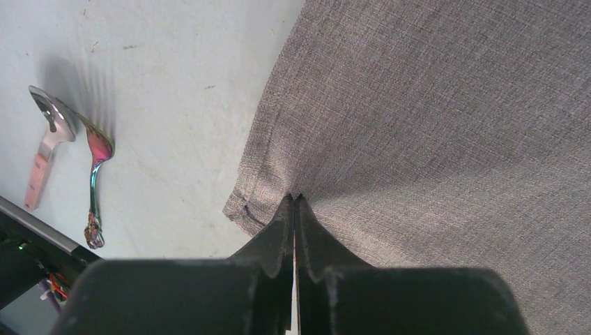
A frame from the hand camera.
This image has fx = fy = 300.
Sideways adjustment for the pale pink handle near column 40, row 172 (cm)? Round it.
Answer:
24 centimeters left
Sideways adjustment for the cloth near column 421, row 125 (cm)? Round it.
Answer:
6 centimeters right
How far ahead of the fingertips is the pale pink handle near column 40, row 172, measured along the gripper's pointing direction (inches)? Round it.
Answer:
4 inches
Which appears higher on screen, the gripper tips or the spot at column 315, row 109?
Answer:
the spot at column 315, row 109
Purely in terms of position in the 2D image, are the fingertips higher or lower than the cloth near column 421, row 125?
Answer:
lower
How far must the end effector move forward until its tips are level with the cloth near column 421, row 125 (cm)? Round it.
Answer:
2 centimeters
